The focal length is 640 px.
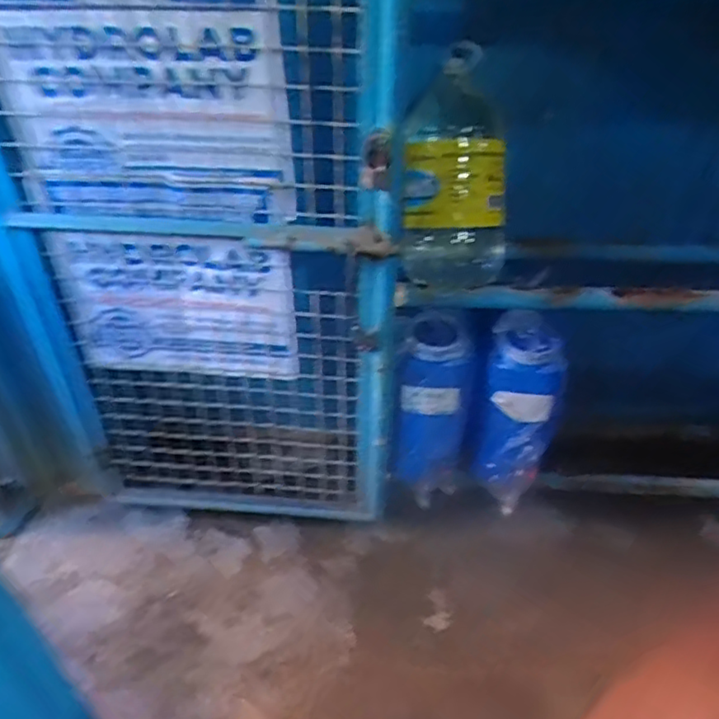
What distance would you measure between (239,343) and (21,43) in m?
0.64

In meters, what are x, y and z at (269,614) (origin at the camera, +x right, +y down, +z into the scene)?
(-0.225, 0.637, 1.593)

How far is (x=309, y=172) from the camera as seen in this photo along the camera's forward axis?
1.07m

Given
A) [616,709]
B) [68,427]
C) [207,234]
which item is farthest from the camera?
[68,427]

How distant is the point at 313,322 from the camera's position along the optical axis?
4.209ft

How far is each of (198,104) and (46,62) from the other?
0.789ft

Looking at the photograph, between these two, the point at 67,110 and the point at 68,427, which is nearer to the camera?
the point at 67,110

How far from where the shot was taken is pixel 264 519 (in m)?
1.70

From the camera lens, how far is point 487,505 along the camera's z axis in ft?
5.18

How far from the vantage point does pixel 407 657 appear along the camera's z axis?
149.3 centimetres

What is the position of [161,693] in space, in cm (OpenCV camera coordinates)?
(-42.1, 71.1, 135.6)

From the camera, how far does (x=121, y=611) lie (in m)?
1.64

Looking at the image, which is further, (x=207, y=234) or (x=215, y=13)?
(x=207, y=234)

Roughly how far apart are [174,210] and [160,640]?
37.49 inches

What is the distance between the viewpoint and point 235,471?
160.5 cm

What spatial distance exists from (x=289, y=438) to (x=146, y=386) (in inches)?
13.65

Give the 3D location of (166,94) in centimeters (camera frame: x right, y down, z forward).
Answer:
(-30.7, -42.3, 101.9)

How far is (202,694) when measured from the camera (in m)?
1.37

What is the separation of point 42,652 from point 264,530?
1.22 metres

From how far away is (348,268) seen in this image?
1.14 metres

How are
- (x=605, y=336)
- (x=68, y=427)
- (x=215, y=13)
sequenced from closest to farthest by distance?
(x=215, y=13) → (x=605, y=336) → (x=68, y=427)

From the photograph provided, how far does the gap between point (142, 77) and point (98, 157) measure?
168 millimetres

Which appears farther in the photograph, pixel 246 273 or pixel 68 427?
pixel 68 427
